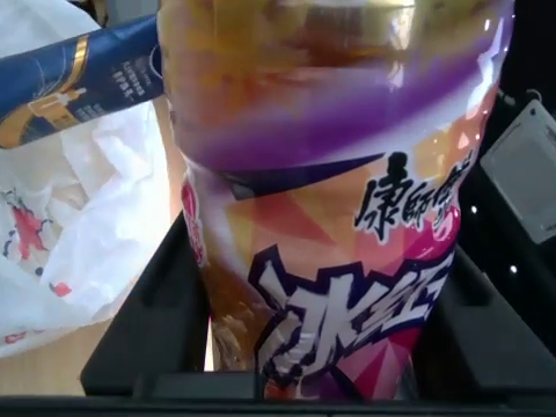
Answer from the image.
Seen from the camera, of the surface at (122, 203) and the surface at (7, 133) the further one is the surface at (122, 203).
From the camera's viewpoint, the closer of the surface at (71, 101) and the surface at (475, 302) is the surface at (475, 302).
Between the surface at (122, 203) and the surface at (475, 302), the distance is 0.337m.
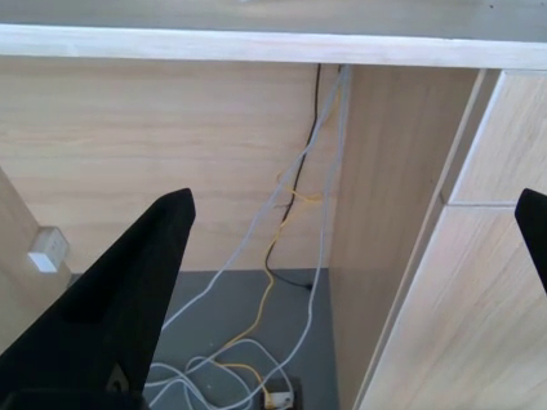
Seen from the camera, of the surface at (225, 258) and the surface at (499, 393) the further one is the surface at (225, 258).
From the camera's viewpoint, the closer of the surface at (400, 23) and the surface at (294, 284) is the surface at (400, 23).
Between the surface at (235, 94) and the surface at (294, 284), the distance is 0.560m.
